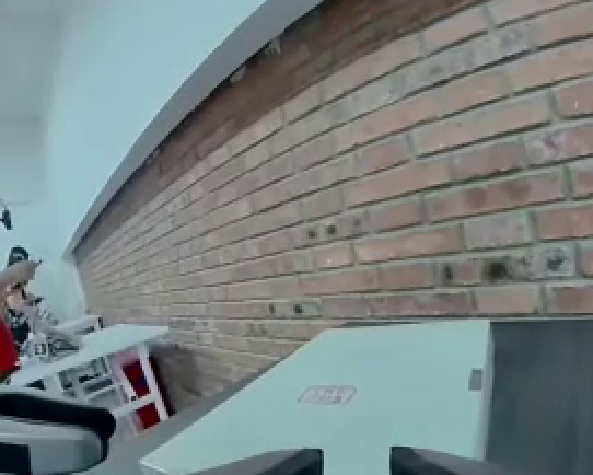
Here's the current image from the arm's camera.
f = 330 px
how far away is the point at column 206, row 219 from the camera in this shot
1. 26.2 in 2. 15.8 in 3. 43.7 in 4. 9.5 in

3. 43.7 in

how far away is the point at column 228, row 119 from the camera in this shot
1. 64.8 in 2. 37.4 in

2. 37.4 in

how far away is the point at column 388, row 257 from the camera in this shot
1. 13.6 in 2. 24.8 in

2. 24.8 in

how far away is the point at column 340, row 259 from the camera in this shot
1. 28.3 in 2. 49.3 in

1. 28.3 in

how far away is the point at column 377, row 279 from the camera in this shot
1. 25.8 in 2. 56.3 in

1. 25.8 in

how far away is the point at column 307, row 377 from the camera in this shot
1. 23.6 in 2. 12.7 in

2. 12.7 in

